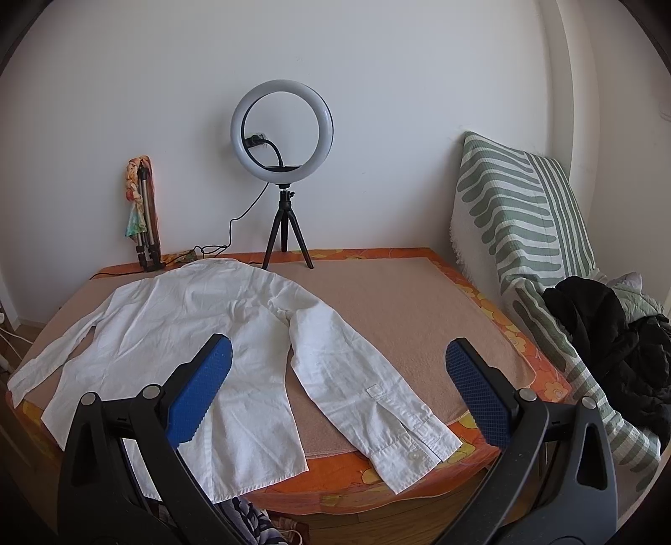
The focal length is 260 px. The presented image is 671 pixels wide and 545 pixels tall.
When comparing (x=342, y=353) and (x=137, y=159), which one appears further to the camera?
(x=137, y=159)

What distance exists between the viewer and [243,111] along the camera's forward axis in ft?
1.654

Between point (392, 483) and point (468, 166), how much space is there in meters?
0.808

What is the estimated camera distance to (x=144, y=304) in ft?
1.463

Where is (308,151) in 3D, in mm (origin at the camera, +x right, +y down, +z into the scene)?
(-75, -308, 656)

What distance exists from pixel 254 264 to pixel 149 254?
1.197 feet

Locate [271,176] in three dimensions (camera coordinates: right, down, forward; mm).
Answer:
(-155, -213, 589)

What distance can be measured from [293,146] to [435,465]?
2.409 feet

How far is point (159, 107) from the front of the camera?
509mm

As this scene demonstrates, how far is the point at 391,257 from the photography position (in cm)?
76.5

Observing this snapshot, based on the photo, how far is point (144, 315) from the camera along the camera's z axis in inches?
16.87

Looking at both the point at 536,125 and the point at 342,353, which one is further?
the point at 536,125

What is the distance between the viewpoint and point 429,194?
0.773 meters

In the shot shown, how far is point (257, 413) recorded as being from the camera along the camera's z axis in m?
0.279

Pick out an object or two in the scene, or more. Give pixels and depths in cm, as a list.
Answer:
- striped cushion (520, 209): 60.3 cm
- shirt (176, 327): 41.5 cm

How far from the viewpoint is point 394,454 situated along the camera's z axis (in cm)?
24.1

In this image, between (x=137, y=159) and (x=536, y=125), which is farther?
(x=536, y=125)

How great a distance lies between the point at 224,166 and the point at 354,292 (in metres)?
0.490
